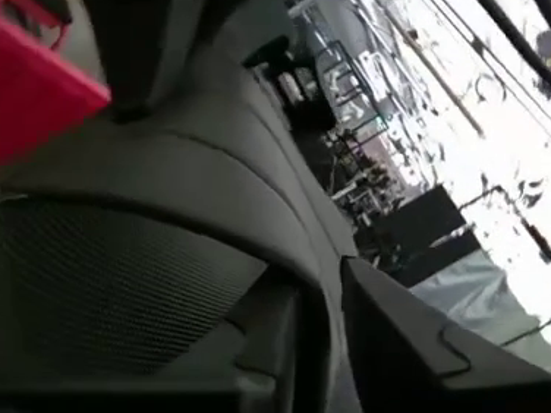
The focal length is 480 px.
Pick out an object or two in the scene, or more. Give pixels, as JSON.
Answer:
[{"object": "slide", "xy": [95, 283]}]

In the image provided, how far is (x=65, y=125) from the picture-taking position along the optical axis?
43.6 cm

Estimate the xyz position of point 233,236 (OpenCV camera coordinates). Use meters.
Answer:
(-0.008, 0.006, 0.093)

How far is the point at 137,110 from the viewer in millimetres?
125

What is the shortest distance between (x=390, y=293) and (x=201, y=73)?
0.09 meters

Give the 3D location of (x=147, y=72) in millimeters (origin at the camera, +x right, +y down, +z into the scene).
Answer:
(-35, -37, 128)

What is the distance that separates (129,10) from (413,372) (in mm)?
119

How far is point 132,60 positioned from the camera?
12.9 centimetres

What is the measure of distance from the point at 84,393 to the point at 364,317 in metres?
0.06

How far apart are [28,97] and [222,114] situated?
13.49 inches

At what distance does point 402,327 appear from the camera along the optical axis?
0.232 feet

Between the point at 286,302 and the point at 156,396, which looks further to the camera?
the point at 286,302

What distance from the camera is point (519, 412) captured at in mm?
42

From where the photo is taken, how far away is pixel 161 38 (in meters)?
0.13

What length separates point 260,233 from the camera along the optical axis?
95 millimetres

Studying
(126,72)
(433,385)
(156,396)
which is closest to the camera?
(156,396)

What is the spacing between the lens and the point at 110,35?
13.2 centimetres

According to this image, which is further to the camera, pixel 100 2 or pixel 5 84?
pixel 5 84
